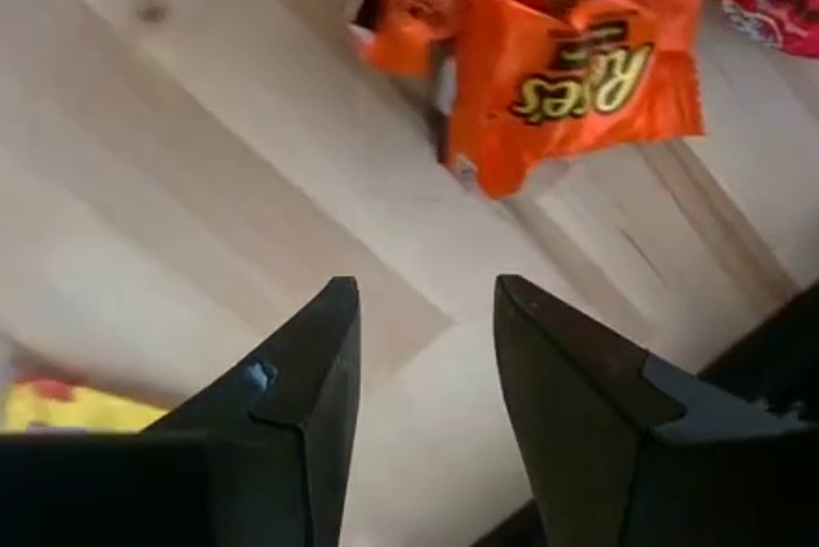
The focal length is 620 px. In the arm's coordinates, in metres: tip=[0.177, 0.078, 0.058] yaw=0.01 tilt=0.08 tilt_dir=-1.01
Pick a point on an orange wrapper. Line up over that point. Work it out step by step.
Orange wrapper: pixel (577, 83)
Spot straight below the gripper: (410, 165)
Gap right in the picture ≈ 0.034 m
Gap up in the picture ≈ 0.030 m
Picture right, in the arm's axes = (cos(yaw), sin(yaw)) = (cos(0.01), sin(0.01)) = (1.000, 0.010)
Picture up, in the arm's axes = (-sin(yaw), cos(yaw)) = (-0.010, 1.000)
Move = gap right × picture right + gap up × picture up = 0.034 × (1.000, 0.010) + 0.030 × (-0.010, 1.000) = (0.034, 0.030) m
Goal = tip + move = (0.177, 0.078) + (0.034, 0.030) = (0.211, 0.108) m
Distance to move = √(0.034² + 0.030²) = 0.045 m
Lined up already (within 0.02 m)? 0.045 ≥ 0.02, so no
